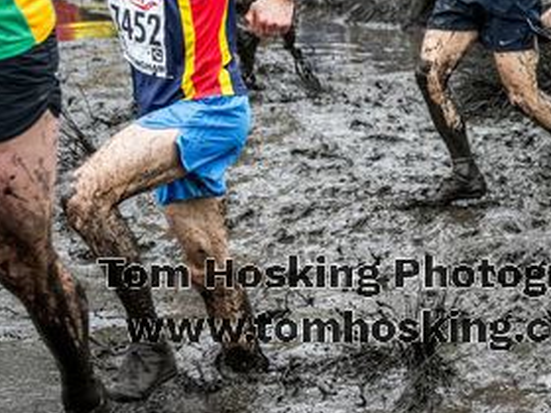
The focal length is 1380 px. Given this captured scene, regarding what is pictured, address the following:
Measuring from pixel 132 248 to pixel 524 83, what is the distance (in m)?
2.91

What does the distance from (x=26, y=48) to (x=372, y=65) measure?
6891 millimetres

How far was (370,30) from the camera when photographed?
39.7 ft

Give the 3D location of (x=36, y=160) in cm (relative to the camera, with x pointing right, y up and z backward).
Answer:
(-64, 13, -377)

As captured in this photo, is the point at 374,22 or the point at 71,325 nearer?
the point at 71,325

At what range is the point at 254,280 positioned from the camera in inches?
231

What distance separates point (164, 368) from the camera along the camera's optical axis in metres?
4.69

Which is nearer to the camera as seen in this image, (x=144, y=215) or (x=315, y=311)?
(x=315, y=311)

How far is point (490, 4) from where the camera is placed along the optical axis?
666 cm

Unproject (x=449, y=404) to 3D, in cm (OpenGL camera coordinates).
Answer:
(59, -67, -466)

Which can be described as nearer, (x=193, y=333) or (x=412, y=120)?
(x=193, y=333)

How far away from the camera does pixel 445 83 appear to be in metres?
6.89

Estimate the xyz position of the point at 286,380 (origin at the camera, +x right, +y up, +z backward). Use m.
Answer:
(0.04, -0.61, -4.83)

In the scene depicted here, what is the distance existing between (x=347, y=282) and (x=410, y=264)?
0.35 m

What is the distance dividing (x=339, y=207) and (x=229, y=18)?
7.85 ft

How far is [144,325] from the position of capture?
4.66m

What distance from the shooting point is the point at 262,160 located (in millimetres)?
7651

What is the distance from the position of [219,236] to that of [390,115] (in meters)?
4.24

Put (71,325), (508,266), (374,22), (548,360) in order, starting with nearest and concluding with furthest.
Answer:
(71,325) < (548,360) < (508,266) < (374,22)

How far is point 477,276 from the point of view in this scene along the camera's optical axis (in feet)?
19.5

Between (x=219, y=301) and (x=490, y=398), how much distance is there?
0.99 meters

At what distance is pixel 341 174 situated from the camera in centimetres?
740

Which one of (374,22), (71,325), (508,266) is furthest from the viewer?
(374,22)
